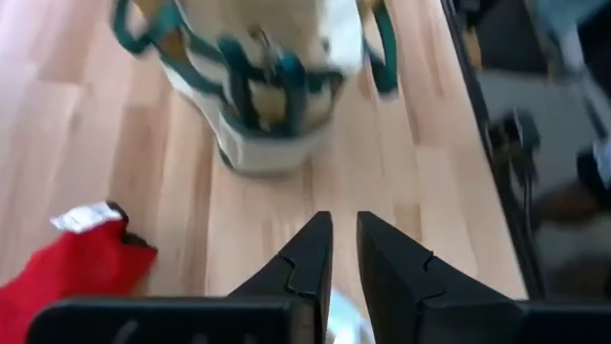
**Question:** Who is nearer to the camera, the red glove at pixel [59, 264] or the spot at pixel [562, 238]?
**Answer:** The closer one is the red glove at pixel [59, 264].

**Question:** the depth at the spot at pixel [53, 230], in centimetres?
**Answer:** Roughly 28.3 cm.

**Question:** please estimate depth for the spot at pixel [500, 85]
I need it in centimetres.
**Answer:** Around 177.0 cm.

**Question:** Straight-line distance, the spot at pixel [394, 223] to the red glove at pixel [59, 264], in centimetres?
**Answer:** Around 28.3 cm.

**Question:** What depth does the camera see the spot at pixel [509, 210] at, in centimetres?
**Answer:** About 38.4 cm from the camera.

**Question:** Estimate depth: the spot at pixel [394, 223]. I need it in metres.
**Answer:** Maybe 0.349 m.

